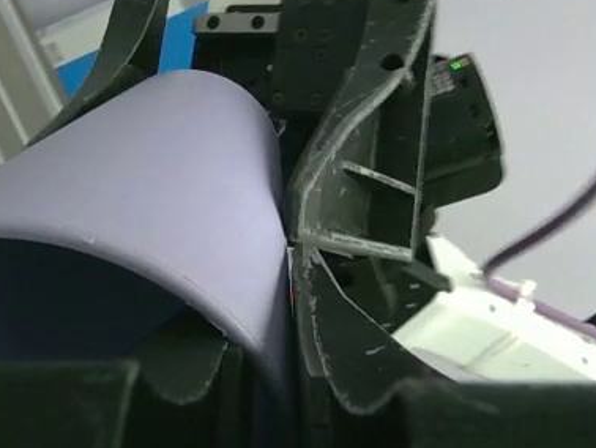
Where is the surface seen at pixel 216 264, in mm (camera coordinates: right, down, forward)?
(-12, 6, 94)

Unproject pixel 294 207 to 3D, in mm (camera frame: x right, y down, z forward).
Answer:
(-1, -4, 144)

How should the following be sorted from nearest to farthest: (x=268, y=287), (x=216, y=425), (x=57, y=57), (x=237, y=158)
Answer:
(x=216, y=425) < (x=268, y=287) < (x=237, y=158) < (x=57, y=57)

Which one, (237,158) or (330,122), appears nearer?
(237,158)

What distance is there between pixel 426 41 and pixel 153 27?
0.105 m

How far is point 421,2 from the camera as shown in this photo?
0.211 m

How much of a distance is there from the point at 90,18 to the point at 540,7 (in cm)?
51.4

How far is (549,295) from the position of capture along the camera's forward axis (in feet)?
2.611

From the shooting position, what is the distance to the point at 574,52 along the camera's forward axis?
0.690 metres

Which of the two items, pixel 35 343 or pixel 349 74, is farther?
pixel 349 74

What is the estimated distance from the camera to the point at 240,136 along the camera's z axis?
5.87 inches

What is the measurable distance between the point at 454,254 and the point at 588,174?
0.427 m

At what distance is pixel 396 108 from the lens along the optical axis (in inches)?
8.45

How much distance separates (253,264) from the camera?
0.104m

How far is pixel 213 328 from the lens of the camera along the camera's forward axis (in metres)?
0.093

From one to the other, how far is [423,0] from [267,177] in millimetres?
105

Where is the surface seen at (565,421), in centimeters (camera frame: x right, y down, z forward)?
(1.4, 1.0, 3.3)

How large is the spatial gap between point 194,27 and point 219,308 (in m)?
0.197

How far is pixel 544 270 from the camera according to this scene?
2.579 ft

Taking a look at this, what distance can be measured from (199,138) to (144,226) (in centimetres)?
4.7

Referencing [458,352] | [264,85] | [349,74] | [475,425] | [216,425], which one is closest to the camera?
[475,425]

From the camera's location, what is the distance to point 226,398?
0.078 m

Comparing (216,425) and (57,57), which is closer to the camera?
(216,425)
